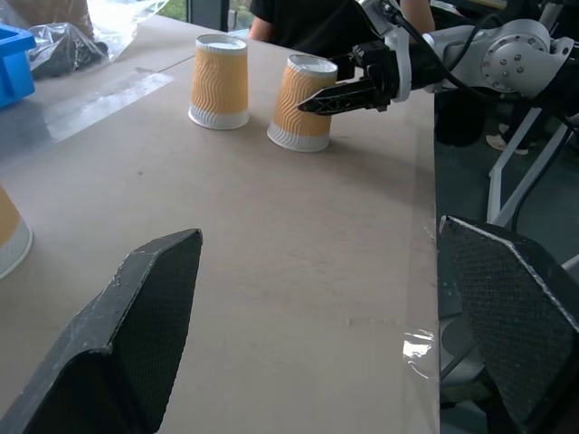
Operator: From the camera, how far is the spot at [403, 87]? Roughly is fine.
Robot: around 336 mm
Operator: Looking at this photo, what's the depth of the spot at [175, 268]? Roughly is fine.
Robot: around 81 mm
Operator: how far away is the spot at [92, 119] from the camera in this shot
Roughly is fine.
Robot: around 381 mm
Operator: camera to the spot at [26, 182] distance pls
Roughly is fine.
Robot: around 287 mm
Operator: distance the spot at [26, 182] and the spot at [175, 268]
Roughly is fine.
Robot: around 281 mm
